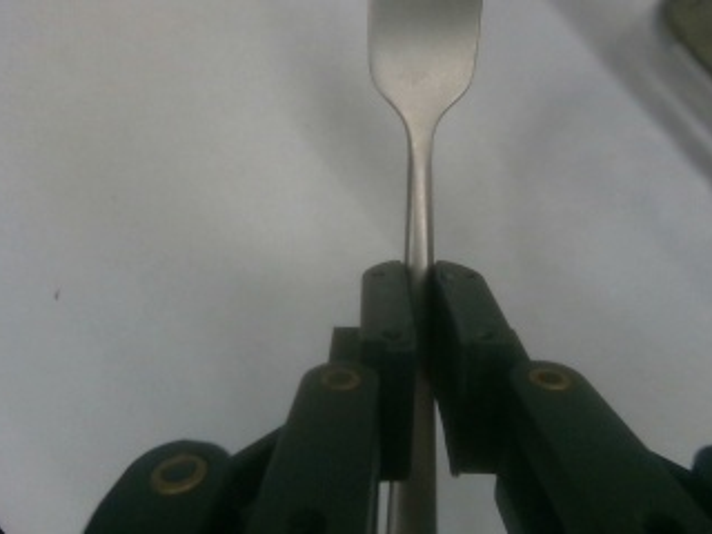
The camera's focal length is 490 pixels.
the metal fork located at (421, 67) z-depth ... 8 centimetres.
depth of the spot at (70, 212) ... 16 centimetres.
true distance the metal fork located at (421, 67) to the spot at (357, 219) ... 7 centimetres.
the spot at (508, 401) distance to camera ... 7 centimetres.
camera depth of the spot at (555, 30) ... 15 centimetres.
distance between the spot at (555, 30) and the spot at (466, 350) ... 13 centimetres.
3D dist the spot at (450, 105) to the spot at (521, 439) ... 6 centimetres.
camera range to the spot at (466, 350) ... 7 centimetres.
